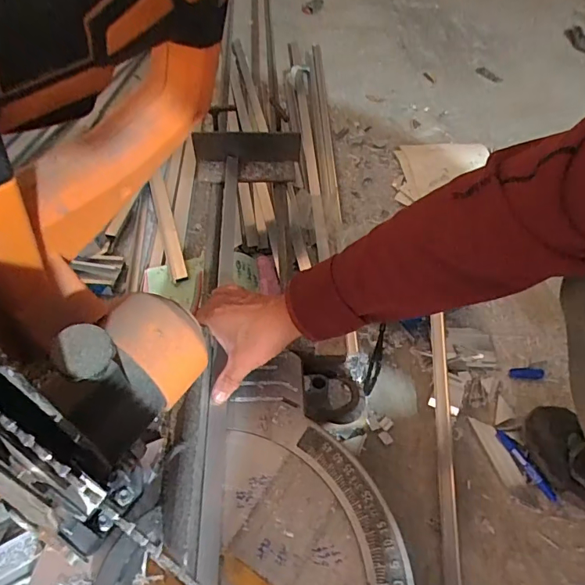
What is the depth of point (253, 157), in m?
0.744
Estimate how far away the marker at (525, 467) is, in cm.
60.2
